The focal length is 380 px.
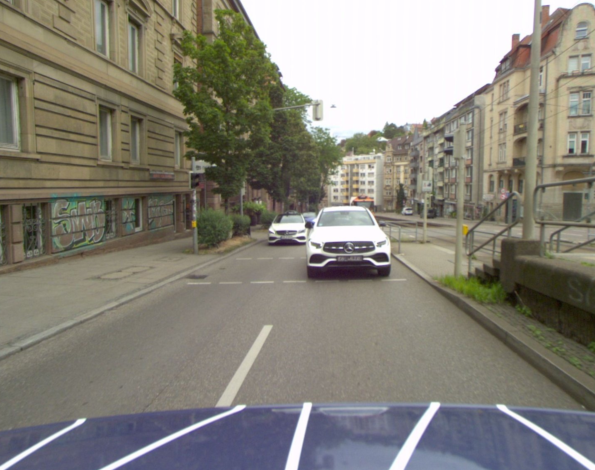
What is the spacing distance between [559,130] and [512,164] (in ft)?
24.9

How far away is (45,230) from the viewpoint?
9986 mm

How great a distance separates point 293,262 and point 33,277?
6.84 meters

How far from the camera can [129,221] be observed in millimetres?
13776

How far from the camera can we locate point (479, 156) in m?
54.5

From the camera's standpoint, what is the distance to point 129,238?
13925 mm

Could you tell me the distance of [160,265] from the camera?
11.2 metres

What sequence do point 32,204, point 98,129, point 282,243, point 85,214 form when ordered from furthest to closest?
1. point 282,243
2. point 98,129
3. point 85,214
4. point 32,204

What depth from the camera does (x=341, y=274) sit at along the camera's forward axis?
9.24m

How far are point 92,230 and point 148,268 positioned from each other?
2.73 m

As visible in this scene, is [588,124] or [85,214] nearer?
[85,214]

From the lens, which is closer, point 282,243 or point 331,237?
point 331,237

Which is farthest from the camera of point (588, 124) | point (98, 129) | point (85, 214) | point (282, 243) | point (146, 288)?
point (588, 124)

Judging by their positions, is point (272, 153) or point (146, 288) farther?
point (272, 153)

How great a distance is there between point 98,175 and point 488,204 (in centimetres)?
5088

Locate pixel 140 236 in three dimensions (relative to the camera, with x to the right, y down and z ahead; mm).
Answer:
(-6023, 10, 14783)

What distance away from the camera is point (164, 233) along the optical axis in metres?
16.4

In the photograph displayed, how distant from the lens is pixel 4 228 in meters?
8.78

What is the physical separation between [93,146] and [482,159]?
55.1 meters

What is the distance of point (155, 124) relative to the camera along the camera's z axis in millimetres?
15579

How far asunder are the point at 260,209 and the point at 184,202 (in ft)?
50.8

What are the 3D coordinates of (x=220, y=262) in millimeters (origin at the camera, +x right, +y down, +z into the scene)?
(-2463, 846, 12292)

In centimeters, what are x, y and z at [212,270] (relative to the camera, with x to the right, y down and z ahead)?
(-240, 100, 1092)
